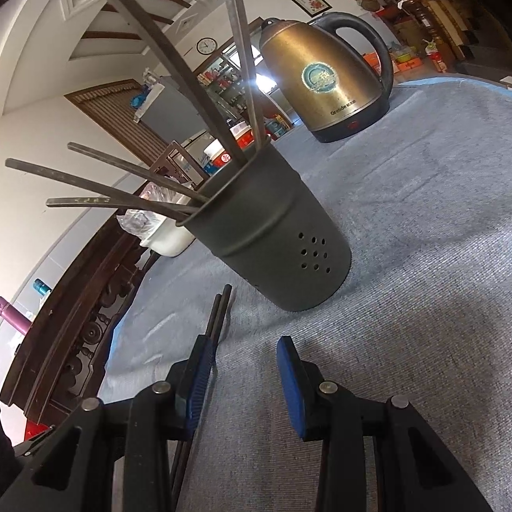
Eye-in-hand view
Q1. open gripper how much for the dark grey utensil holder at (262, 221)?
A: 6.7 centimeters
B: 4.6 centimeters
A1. A

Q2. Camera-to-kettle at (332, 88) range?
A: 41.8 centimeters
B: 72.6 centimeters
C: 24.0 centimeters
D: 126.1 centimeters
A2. C

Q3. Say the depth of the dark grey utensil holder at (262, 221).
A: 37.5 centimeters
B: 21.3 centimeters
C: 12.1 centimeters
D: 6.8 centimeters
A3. C

